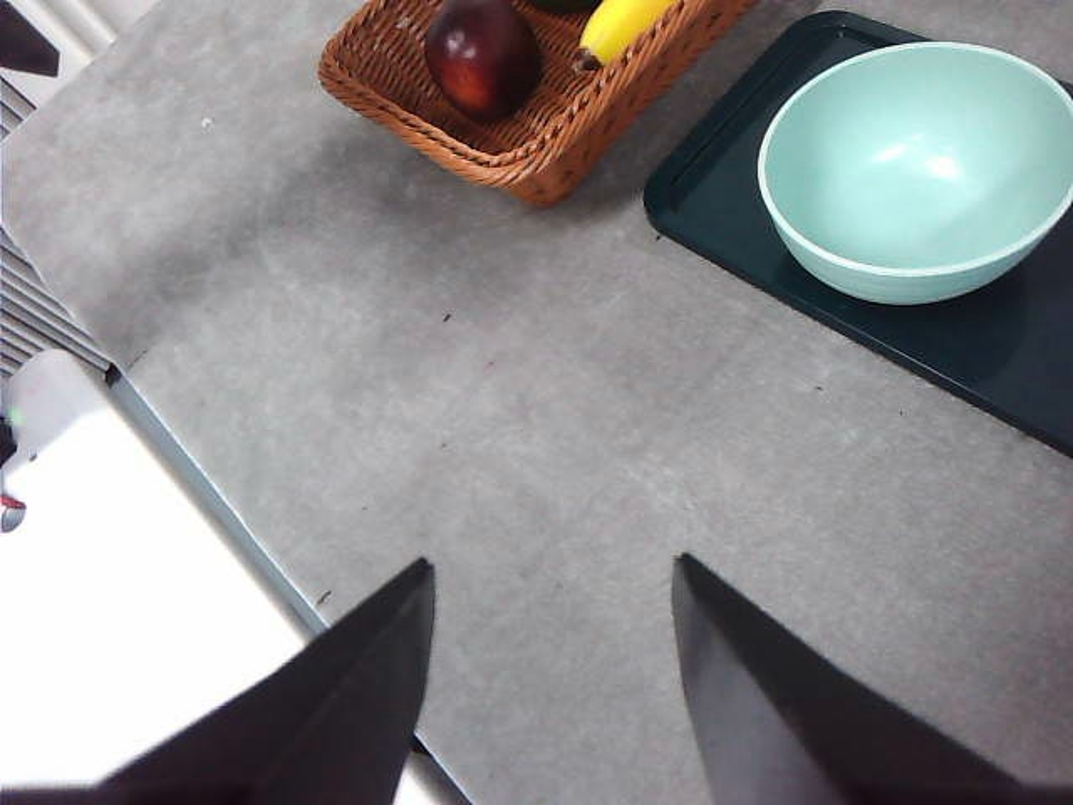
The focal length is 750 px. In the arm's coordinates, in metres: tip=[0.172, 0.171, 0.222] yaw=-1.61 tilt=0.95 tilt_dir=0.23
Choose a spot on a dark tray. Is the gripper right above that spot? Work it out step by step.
Dark tray: at (996, 344)
Going straight down, the gripper lands at: (727, 736)
Gap right in the picture ≈ 0.127 m
Gap up in the picture ≈ 0.147 m
Picture right, in the arm's axes = (cos(yaw), sin(yaw)) = (cos(-1.61), sin(-1.61)) = (-0.039, -0.999)
Picture up, in the arm's axes = (-sin(yaw), cos(yaw)) = (0.999, -0.039)
Move = gap right * picture right + gap up * picture up = 0.127 * (-0.039, -0.999) + 0.147 * (0.999, -0.039) = (0.142, -0.133) m
Target = tip + move = (0.172, 0.171) + (0.142, -0.133) = (0.314, 0.038) m
Distance to move = sqrt(0.142^2 + (-0.133)^2) = 0.195 m
Lined up (within 0.02 m)? 0.195 >= 0.02, so no
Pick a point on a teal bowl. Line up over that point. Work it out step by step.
Teal bowl: at (914, 168)
Going straight down, the gripper lands at: (727, 736)
Gap right in the picture ≈ 0.116 m
Gap up in the picture ≈ 0.243 m
Picture right, in the arm's axes = (cos(yaw), sin(yaw)) = (cos(-1.61), sin(-1.61)) = (-0.039, -0.999)
Picture up, in the arm's axes = (-sin(yaw), cos(yaw)) = (0.999, -0.039)
Move = gap right * picture right + gap up * picture up = 0.116 * (-0.039, -0.999) + 0.243 * (0.999, -0.039) = (0.238, -0.125) m
Target = tip + move = (0.172, 0.171) + (0.238, -0.125) = (0.410, 0.046) m
Distance to move = sqrt(0.238^2 + (-0.125)^2) = 0.269 m
Already lined up (within 0.02 m)? 0.269 >= 0.02, so no
